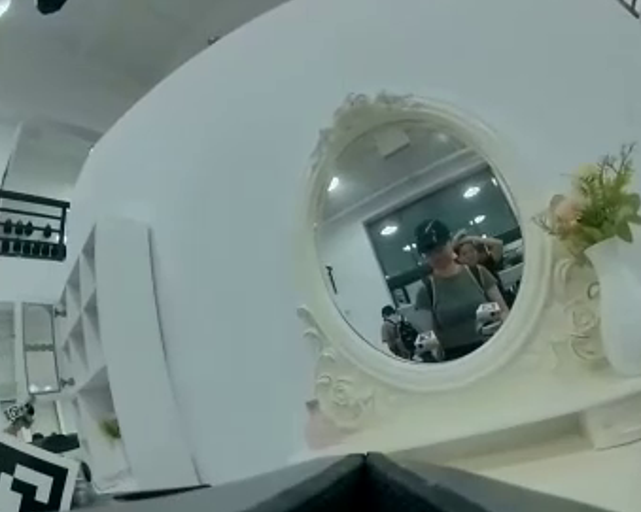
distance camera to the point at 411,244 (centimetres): 59.1
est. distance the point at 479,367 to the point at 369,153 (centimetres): 53.3
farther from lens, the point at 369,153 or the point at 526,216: point at 369,153
